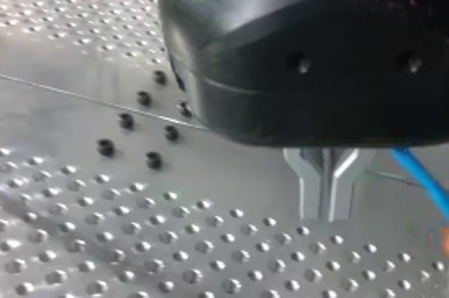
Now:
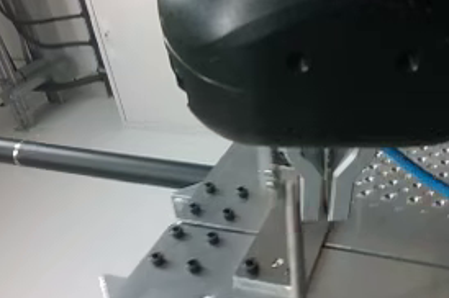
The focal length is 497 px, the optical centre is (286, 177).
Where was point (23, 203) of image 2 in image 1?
out of view
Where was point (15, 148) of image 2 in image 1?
out of view
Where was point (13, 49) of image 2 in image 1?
out of view
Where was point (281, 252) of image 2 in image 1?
out of view
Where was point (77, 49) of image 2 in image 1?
out of view
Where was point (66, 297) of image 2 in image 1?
out of view
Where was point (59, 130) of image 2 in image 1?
out of view
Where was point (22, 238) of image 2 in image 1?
out of view
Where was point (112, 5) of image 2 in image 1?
out of view
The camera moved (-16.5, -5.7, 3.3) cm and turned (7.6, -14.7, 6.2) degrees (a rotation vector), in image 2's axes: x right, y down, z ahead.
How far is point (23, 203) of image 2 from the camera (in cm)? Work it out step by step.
In image 1: out of view, so can't triangulate
Estimated depth ≈ 163.2 cm
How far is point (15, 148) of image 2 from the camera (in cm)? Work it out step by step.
In image 1: out of view, so can't triangulate
Estimated depth ≈ 56.8 cm
